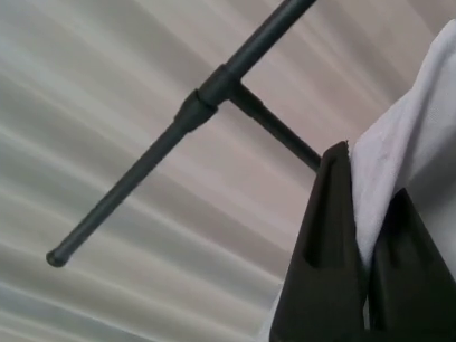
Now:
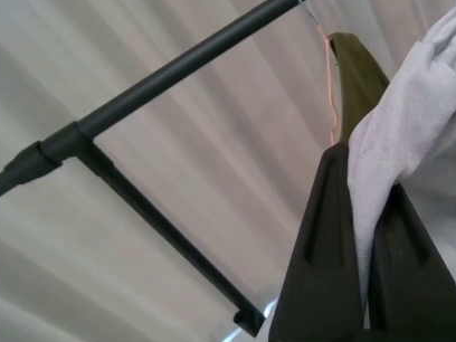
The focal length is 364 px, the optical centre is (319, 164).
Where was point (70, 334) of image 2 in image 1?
[242, 258]
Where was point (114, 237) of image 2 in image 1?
[262, 175]
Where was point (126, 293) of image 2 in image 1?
[280, 224]
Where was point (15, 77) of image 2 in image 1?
[160, 40]
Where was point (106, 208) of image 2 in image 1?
[252, 150]
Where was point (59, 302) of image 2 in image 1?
[229, 233]
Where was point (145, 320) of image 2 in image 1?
hidden
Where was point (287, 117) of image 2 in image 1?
[414, 33]
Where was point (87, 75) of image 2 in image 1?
[215, 25]
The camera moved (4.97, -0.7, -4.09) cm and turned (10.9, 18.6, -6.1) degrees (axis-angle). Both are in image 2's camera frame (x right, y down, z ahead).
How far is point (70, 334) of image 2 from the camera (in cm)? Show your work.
Match in image 1: (242, 258)
Lens distortion: small
With the camera's turn undone = (242, 258) rotated by (-10.9, -18.6, 6.1) degrees = (75, 340)
Shift in y = 340 - 334 = 6 px, too small to triangulate
Depth ≈ 112.9 cm
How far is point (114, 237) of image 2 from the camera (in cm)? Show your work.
Match in image 1: (262, 175)
Lens distortion: small
With the camera's turn undone = (262, 175) rotated by (-10.9, -18.6, 6.1) degrees = (121, 237)
Shift in x = 121 - 114 = 7 px, too small to triangulate
Depth ≈ 112.9 cm
